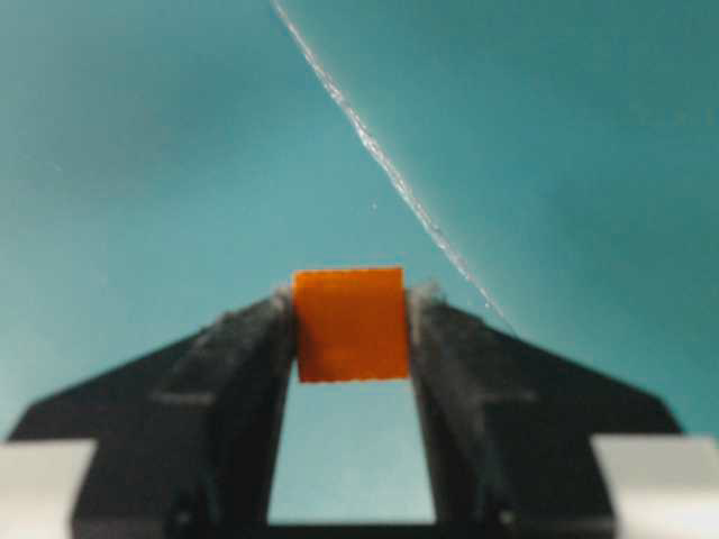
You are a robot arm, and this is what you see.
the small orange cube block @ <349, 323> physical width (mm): 23
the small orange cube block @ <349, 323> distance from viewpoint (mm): 153
